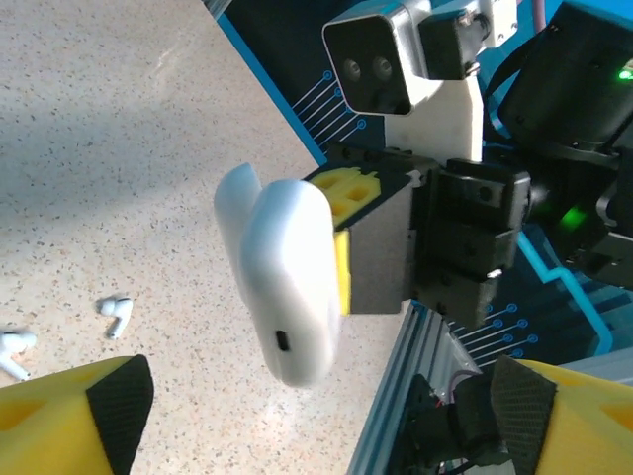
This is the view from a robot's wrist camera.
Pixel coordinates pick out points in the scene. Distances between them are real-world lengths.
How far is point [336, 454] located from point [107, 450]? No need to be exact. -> 375 mm
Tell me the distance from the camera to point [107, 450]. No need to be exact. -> 79 mm
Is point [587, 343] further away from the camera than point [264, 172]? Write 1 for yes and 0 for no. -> 1
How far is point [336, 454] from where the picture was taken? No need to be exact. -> 400 mm
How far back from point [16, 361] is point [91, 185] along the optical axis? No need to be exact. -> 101 mm
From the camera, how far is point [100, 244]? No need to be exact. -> 323 mm
